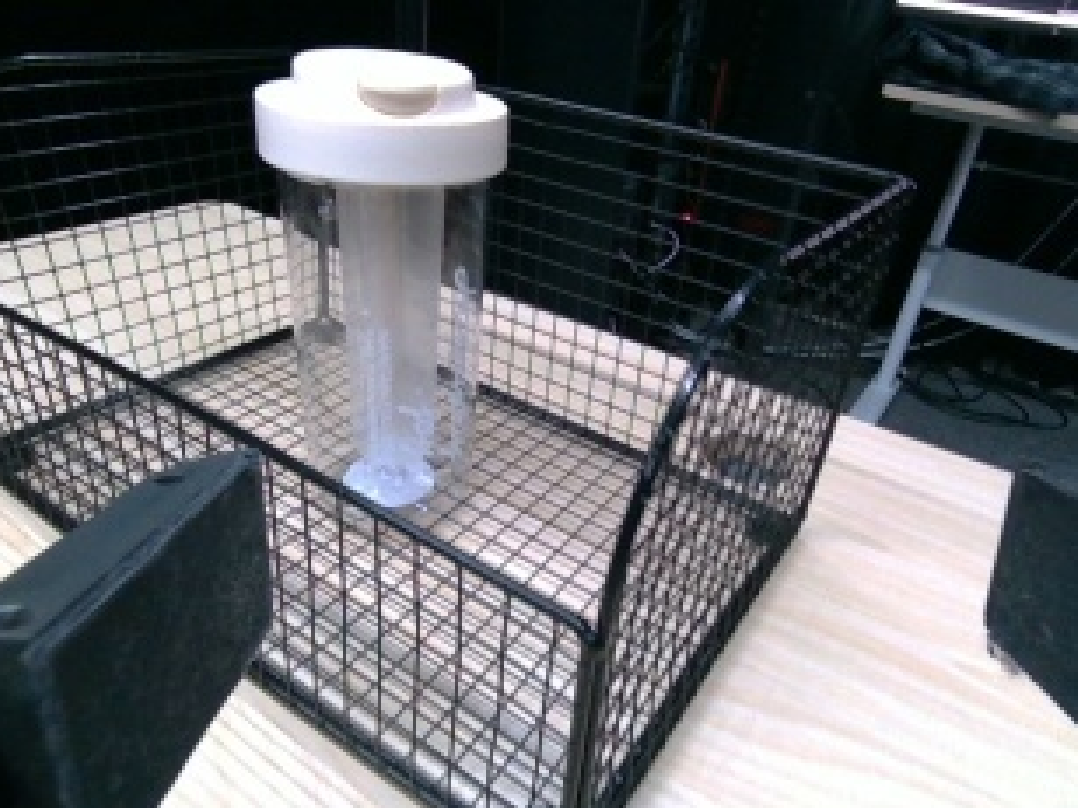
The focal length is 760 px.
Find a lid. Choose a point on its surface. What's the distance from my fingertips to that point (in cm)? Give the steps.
Where the fingertips would meet: pixel (612, 464), depth ≈ 11.2 cm
Lid: pixel (376, 117), depth ≈ 22.9 cm
Forward = object depth - fingertip depth = 22.9 - 11.2 = 11.7 cm
Right of the fingertips ≈ -6.2 cm
Down from the fingertips ≈ -9.8 cm
Distance = sqrt(forward^2 + right^2 + down^2) = sqrt(11.7^2 + (-6.2)^2 + (-9.8)^2) = 16.5 cm
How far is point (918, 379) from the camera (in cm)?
202.5
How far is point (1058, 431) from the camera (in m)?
1.86
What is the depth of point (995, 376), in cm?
208.1
